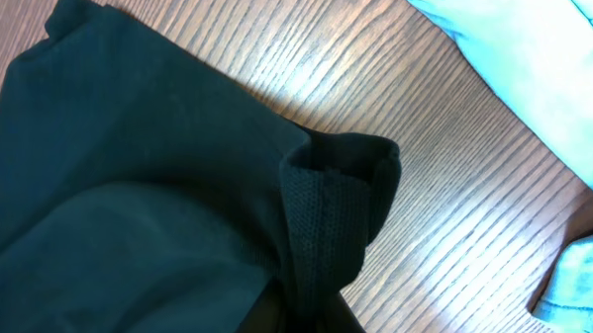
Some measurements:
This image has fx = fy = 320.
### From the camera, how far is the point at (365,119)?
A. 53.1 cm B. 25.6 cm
B

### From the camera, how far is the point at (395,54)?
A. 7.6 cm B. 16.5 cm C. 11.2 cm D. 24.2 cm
D

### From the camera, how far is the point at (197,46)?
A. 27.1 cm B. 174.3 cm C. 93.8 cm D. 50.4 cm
A

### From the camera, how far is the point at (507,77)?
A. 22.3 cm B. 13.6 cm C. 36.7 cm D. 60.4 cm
A

